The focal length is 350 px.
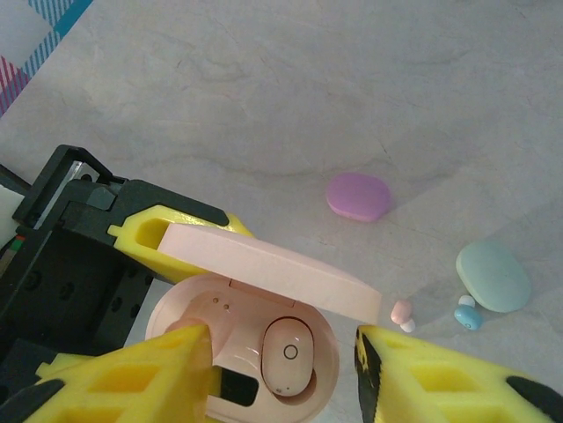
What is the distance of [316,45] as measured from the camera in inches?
16.22

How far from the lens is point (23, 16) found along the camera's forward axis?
1.721 ft

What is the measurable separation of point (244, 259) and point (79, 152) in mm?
99

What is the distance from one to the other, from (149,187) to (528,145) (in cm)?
34.7

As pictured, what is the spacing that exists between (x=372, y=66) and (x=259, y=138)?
0.493 ft

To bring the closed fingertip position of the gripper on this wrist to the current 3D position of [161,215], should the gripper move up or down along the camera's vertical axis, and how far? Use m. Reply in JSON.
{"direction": "up", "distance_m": 0.034}

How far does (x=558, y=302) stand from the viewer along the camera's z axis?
10.97 inches

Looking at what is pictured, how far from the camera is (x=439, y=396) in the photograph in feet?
0.190

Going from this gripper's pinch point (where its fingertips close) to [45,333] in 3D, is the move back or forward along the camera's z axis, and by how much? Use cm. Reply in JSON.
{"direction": "forward", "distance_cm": 2.7}

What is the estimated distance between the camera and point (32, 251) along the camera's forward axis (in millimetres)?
112

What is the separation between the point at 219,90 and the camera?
425 millimetres

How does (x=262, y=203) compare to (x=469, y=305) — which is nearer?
(x=469, y=305)

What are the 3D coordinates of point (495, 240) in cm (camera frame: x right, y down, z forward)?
(19.3, 2.4, 30.3)

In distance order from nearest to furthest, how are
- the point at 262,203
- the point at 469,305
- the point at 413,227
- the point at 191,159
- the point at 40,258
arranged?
the point at 40,258 < the point at 469,305 < the point at 413,227 < the point at 262,203 < the point at 191,159

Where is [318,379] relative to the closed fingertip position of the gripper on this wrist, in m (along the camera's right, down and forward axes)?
(0.011, 0.014, 0.008)

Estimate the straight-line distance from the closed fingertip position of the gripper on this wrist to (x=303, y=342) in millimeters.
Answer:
10

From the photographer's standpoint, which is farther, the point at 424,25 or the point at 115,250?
the point at 424,25

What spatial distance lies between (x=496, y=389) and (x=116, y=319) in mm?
145

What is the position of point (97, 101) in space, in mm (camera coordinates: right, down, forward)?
(-246, -152, 469)

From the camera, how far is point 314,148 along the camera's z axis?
371mm

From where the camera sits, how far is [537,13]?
35.8cm

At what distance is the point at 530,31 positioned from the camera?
354mm

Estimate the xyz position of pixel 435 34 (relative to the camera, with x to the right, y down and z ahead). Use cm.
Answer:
(17.4, -19.6, 37.9)

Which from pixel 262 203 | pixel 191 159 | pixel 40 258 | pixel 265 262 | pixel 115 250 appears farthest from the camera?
pixel 191 159

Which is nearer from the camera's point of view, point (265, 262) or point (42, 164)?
point (265, 262)

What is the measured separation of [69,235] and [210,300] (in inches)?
2.34
